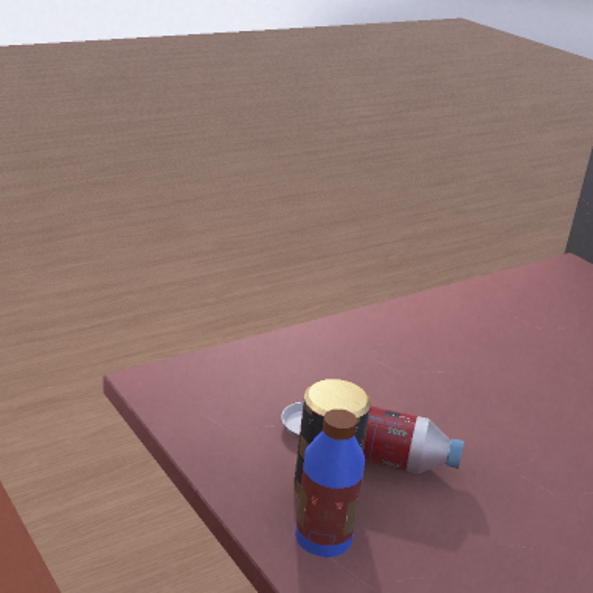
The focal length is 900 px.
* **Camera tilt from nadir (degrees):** 61
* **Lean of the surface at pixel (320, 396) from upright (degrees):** 89
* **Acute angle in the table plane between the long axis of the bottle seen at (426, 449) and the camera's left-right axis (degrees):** 14
